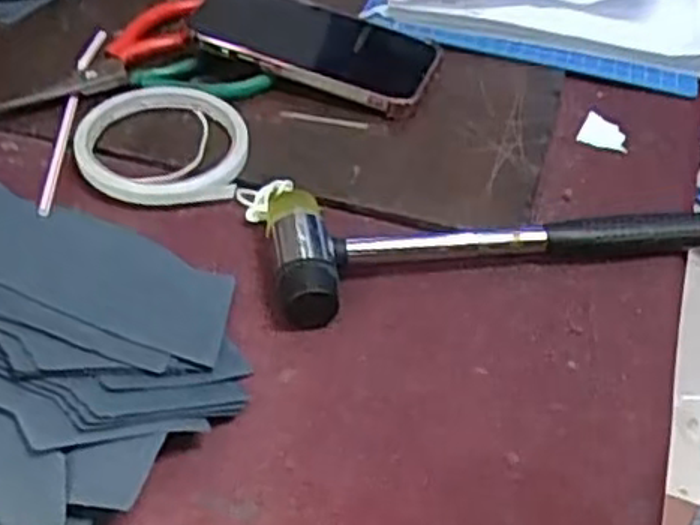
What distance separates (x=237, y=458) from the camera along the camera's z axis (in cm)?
36.5

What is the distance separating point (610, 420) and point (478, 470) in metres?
0.067

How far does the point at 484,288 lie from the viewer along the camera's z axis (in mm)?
439

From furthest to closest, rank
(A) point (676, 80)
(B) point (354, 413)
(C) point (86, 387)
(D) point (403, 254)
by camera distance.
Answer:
(A) point (676, 80) > (D) point (403, 254) > (B) point (354, 413) > (C) point (86, 387)

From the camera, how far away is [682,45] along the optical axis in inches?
27.23

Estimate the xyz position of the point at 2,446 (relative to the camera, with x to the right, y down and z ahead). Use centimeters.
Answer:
(-12.7, 6.7, 32.9)

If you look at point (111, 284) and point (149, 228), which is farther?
point (149, 228)

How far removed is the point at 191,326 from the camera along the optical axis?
39.8cm

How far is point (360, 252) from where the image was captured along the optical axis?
1.404ft

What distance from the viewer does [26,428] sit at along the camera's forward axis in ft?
1.086

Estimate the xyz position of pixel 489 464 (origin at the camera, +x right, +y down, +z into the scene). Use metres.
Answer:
(0.058, 0.084, 0.368)

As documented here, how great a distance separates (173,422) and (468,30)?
1.179ft

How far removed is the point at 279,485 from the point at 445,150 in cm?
23.1

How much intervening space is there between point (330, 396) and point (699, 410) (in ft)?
3.284

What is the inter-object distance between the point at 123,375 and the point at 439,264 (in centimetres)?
16.3

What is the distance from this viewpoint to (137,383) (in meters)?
0.360

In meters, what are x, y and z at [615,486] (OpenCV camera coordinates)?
(0.109, 0.092, 0.363)

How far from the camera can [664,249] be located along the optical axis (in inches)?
17.86

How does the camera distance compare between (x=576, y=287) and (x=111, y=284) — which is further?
(x=576, y=287)

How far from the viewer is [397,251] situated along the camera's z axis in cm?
43.5

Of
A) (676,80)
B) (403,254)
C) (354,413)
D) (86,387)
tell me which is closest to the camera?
(86,387)

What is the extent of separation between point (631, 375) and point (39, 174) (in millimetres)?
324
